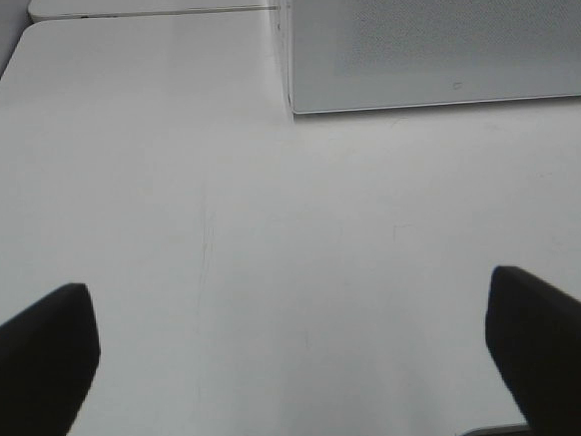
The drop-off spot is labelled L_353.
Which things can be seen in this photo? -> A pale flat surface, a grey panel at the top, two dark gripper fingers at the sides and part of a dark curved object at the bottom edge.
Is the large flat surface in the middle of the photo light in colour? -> Yes, it is
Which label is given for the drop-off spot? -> L_353
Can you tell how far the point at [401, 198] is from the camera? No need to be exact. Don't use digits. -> Forty-six centimetres.
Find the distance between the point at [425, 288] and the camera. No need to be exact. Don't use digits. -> Forty centimetres.
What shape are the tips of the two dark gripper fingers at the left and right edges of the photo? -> Rounded and tapered
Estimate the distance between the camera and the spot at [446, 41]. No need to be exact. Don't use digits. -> Forty-six centimetres.
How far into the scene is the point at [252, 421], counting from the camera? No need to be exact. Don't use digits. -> Thirty-four centimetres.
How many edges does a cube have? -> A cube has twelve edges.
